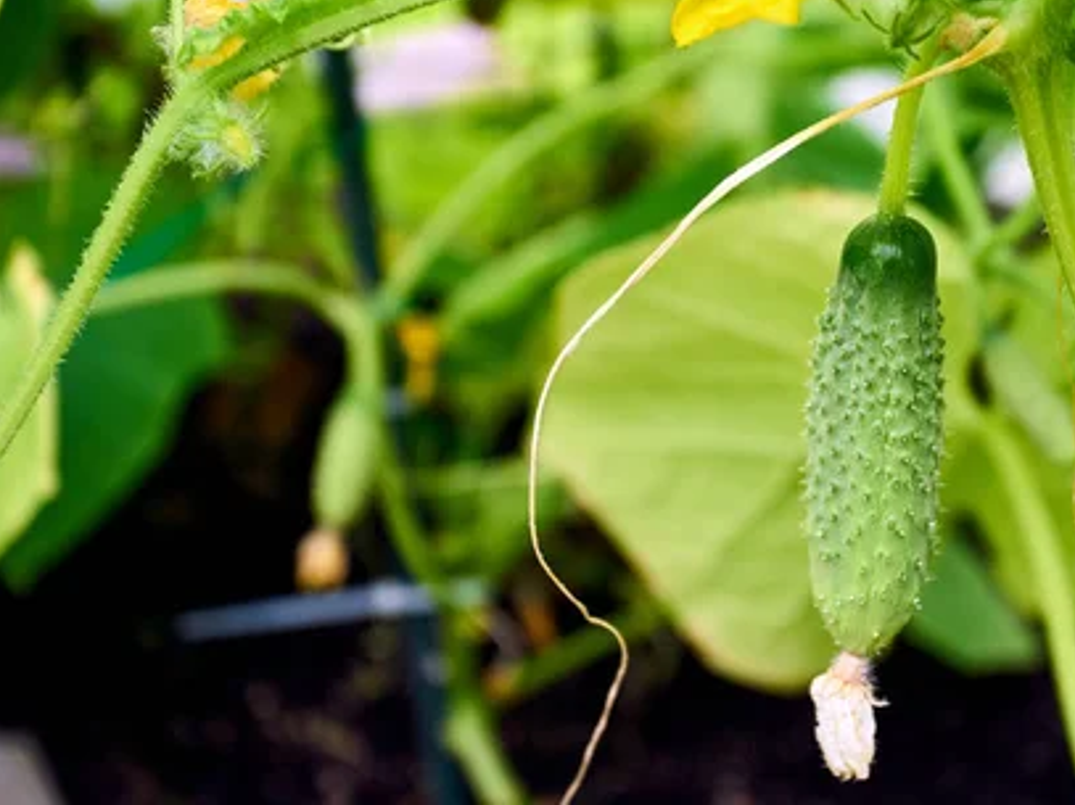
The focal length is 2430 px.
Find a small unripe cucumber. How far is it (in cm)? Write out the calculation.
Position in the image: (875, 436)
Opposite edges: (859, 653), (886, 220)
Span in the image = sqrt((886 - 859)^2 + (653 - 220)^2) = 434 px
Actual span ≈ 7.5 cm
Depth = focal length * actual span / span in the image = 2430 * 7.5 / 434 = 42.0 cm
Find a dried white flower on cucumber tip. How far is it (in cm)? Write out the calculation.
Position in the image: (846, 716)
Opposite edges: (843, 653), (849, 777)
Span in the image = sqrt((849 - 843)^2 + (777 - 653)^2) = 124 px
Actual span ≈ 2.0 cm
Depth = focal length * actual span / span in the image = 2430 * 2.0 / 124 = 39.2 cm
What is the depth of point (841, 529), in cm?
41.7
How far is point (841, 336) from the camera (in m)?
0.430
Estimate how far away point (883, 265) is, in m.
0.425
